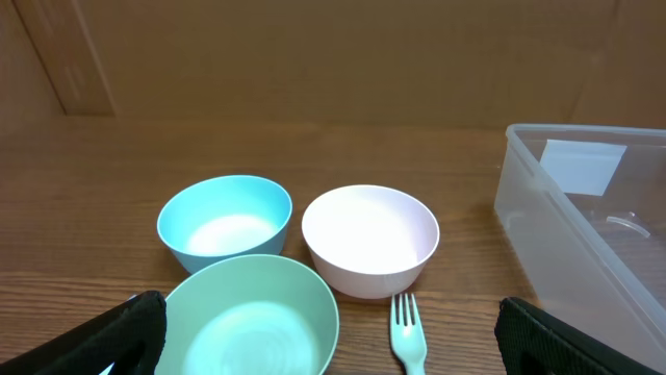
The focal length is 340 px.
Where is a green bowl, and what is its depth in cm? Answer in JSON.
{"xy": [253, 319], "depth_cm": 26.2}
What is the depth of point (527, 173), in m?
0.294
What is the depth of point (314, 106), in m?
0.584
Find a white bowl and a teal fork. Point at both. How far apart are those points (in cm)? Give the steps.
White bowl: pixel (370, 228), depth ≈ 34.4 cm
Teal fork: pixel (408, 338), depth ≈ 24.6 cm
Difference across the image ≈ 7.1 cm
Depth difference = 34.4 - 24.6 = 9.8 cm
Straight-line distance = √(difference across the image² + depth difference²) = √(7.1² + 9.8²) = 12.1 cm
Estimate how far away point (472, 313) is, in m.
0.275
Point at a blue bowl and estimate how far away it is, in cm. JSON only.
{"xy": [223, 220], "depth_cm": 36.0}
